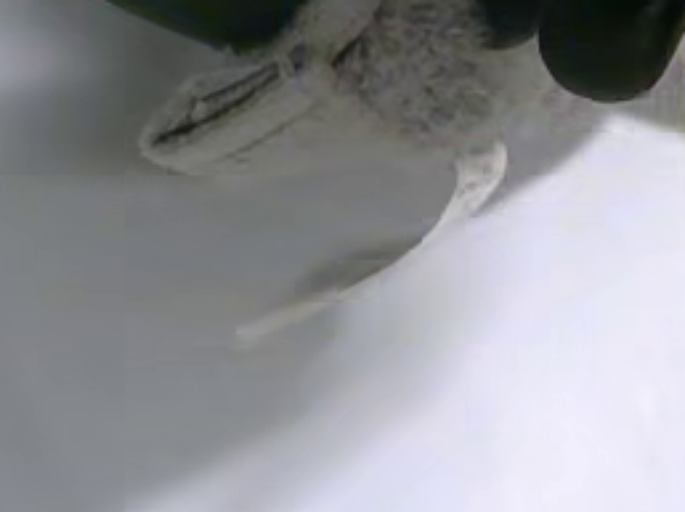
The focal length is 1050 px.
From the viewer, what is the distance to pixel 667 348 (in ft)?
1.102

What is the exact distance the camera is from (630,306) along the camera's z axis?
330 millimetres

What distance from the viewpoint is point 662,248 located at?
1.197 ft

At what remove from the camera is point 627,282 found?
33.5cm

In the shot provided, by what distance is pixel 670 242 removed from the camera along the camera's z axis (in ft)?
1.224
